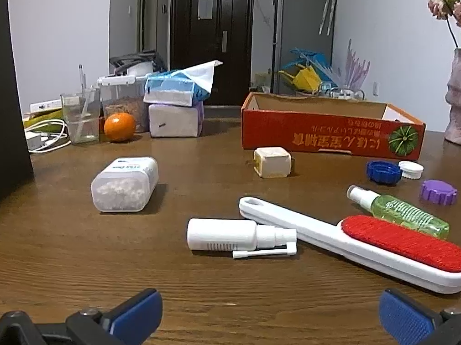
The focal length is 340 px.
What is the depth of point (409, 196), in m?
0.445
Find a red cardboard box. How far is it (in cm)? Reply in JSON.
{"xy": [331, 134], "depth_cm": 56.9}
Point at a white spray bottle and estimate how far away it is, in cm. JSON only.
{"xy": [235, 235], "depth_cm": 29.5}
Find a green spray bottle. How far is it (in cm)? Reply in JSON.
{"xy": [404, 211], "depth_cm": 33.7}
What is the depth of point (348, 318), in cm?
23.9
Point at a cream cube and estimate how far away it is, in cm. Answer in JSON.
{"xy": [272, 162], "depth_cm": 46.3}
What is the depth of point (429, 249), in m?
0.270
